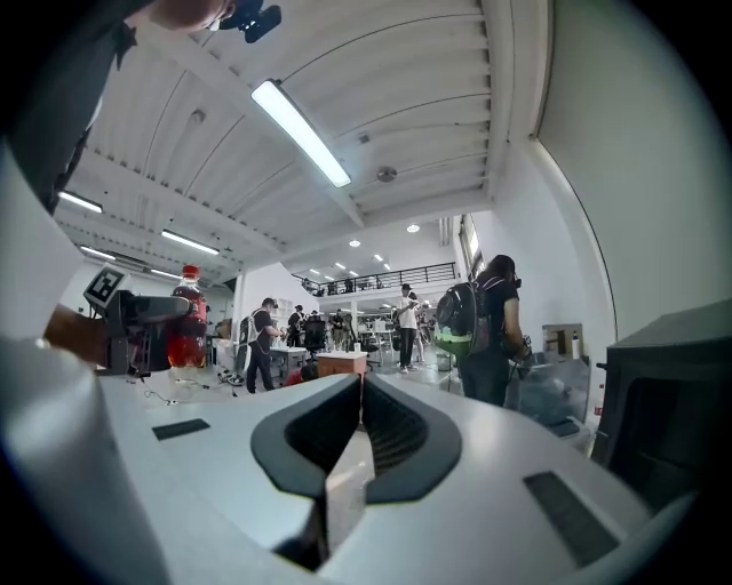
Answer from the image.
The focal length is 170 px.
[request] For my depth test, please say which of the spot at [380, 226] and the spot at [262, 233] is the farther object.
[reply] the spot at [262, 233]
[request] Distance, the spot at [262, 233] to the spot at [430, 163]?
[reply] 2.90 meters
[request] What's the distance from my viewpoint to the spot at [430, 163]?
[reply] 1.61 meters
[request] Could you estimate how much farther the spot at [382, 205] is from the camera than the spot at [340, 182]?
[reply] 0.80 meters
